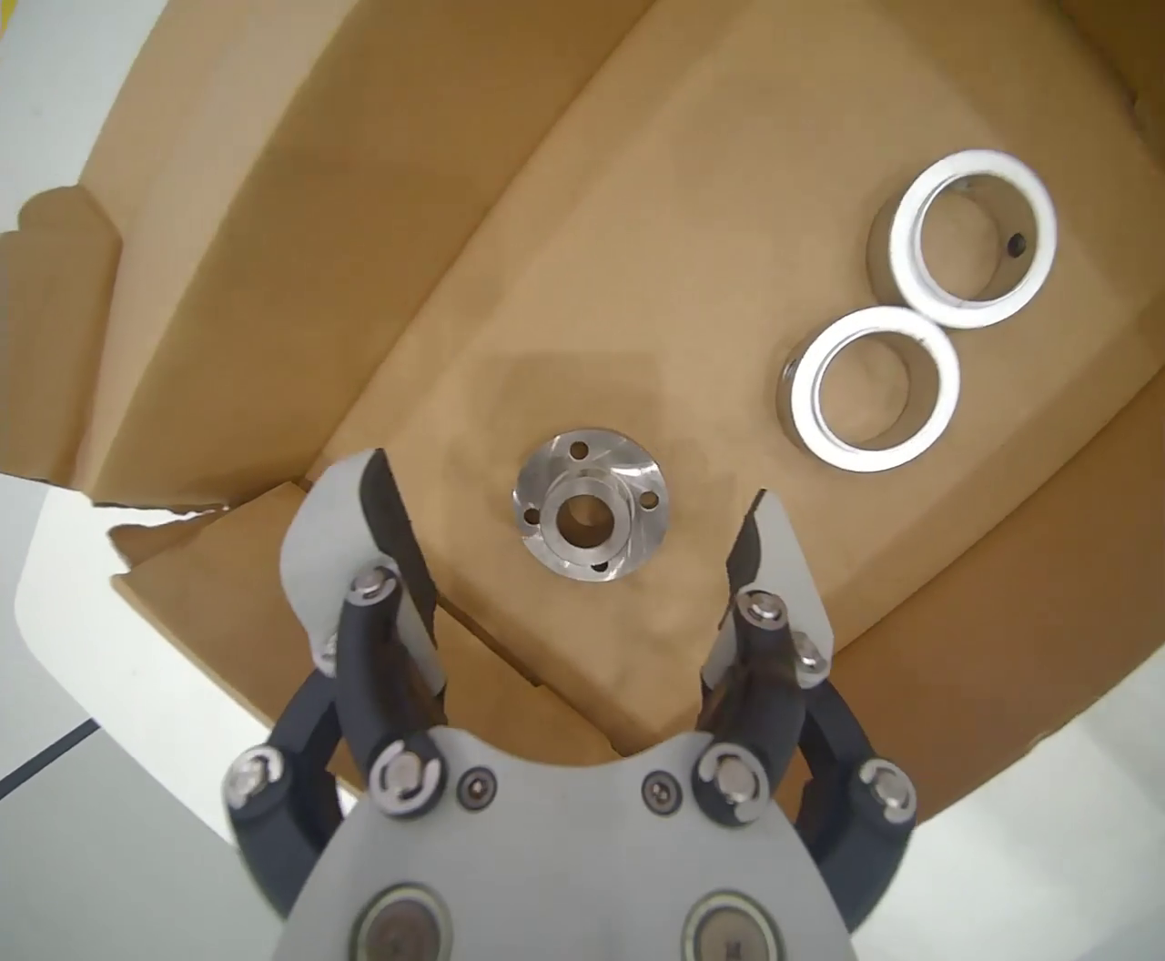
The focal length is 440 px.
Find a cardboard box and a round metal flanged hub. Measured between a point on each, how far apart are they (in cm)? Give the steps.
Cardboard box: at (450, 235), depth ~ 13.8 cm
Round metal flanged hub: at (588, 495), depth ~ 15.7 cm
Difference across the image ~ 9.6 cm
Depth difference = 15.7 - 13.8 = 1.9 cm
Straight-line distance = sqrt(difference across the image**2 + depth difference**2) = sqrt(9.6**2 + 1.9**2) = 9.8 cm
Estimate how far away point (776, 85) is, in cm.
12.1
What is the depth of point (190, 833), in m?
0.393
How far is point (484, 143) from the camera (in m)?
0.122
